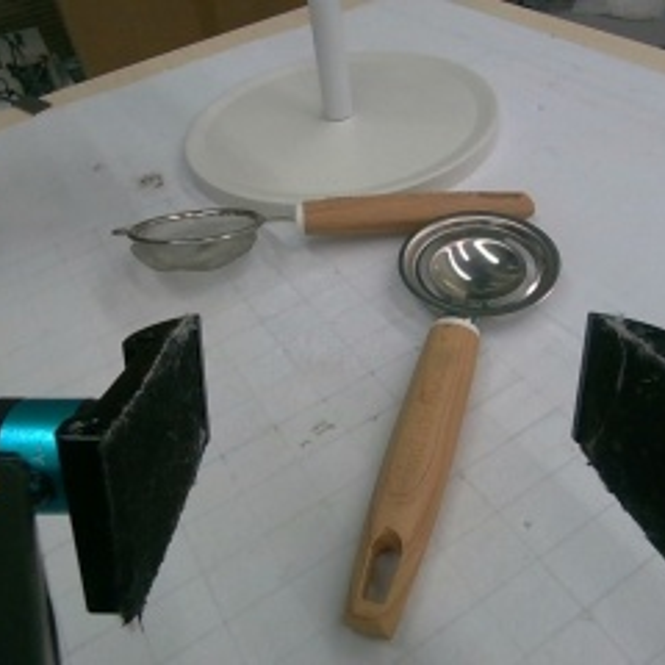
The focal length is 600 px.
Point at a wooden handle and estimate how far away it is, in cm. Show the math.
Location: (417, 464)
Endpoints: (383, 468), (444, 485)
Apparent size = sqrt((444 - 383)**2 + (485 - 468)**2) = 63 px
True size ~ 2.1 cm
Depth = focal length * true size / apparent size = 600 * 2.1 / 63 = 20.0 cm
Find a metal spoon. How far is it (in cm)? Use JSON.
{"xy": [477, 261], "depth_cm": 27.6}
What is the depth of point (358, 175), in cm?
34.4
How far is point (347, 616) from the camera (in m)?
0.176
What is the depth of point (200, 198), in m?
0.370
